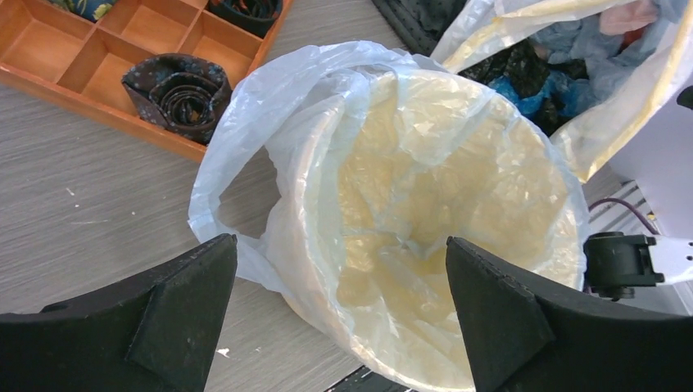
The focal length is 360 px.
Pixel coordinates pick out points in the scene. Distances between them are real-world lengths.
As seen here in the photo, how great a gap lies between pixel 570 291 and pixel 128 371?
0.102 m

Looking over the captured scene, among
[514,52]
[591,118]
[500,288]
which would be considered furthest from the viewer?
[514,52]

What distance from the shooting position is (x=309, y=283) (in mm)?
210

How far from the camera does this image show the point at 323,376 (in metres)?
0.431

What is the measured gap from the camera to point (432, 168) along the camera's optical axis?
1.270 ft

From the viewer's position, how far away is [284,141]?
248 millimetres

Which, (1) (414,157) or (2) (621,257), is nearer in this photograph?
(1) (414,157)

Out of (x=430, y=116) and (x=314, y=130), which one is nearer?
(x=314, y=130)

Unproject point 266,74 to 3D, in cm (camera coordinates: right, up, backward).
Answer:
(-5.8, 8.9, -25.7)

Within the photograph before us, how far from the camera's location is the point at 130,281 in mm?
93

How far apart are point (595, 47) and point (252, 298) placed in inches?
25.34

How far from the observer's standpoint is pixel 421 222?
1.530ft

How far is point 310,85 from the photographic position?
0.812ft

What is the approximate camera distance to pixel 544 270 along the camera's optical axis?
0.279 meters

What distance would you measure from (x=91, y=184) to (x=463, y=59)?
48.8 cm

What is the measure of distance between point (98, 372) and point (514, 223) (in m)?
0.323

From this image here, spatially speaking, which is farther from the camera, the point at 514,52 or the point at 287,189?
the point at 514,52

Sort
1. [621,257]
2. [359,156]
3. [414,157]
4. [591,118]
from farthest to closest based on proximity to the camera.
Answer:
[591,118], [621,257], [359,156], [414,157]

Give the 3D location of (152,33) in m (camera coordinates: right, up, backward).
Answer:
(-0.253, 0.213, -0.459)

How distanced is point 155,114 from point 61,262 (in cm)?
18.5

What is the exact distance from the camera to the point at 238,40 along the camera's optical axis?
0.471m

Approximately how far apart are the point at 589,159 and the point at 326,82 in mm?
419

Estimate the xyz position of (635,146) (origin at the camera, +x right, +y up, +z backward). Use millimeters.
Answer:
(575, 100, -698)
